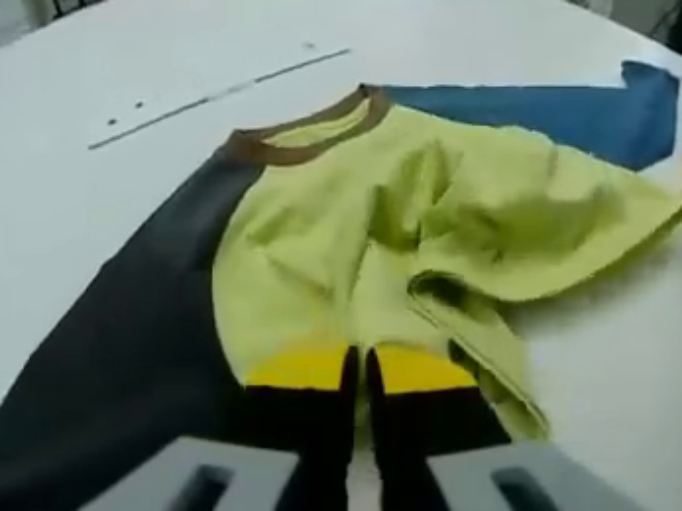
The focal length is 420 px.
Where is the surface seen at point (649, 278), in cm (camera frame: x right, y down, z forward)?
(19.2, 2.5, 20.9)

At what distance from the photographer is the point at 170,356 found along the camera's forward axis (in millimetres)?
198

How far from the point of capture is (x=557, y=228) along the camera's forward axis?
0.204 metres

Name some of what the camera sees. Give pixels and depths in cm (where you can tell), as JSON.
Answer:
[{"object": "garment", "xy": [376, 240]}, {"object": "brown collar", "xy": [299, 128], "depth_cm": 31.6}, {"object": "white table", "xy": [4, 103], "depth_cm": 40.5}]

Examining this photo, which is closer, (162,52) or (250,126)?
(250,126)

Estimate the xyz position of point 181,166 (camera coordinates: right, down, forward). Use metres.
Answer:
(-0.124, -0.065, 0.300)

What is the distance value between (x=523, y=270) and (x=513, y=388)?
71 mm

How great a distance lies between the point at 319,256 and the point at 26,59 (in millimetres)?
685

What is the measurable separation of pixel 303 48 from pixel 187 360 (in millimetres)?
365

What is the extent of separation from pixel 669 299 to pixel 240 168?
0.301 metres

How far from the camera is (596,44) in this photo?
42.6 centimetres

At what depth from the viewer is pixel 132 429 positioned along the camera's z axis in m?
0.172

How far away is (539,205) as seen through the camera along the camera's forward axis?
19.4 centimetres

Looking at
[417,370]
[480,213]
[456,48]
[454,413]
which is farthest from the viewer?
[456,48]

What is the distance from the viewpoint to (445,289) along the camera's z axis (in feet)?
0.637

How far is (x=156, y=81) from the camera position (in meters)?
0.393

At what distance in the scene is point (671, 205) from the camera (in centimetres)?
20.3
